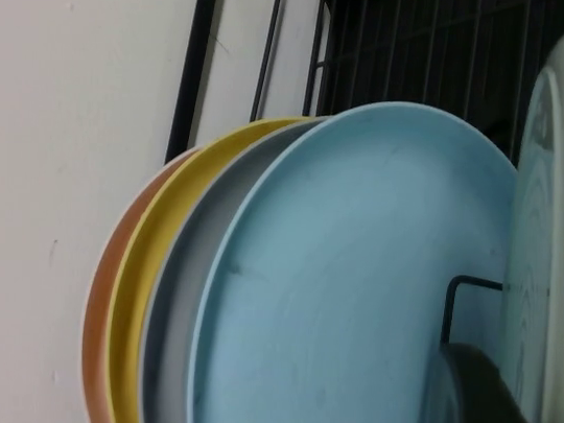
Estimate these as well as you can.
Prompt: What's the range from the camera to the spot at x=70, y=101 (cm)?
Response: Roughly 32.2 centimeters from the viewpoint.

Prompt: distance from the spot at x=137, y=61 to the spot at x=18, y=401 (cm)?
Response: 18.6 centimeters

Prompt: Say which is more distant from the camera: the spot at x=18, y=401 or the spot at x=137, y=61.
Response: That's the spot at x=137, y=61.

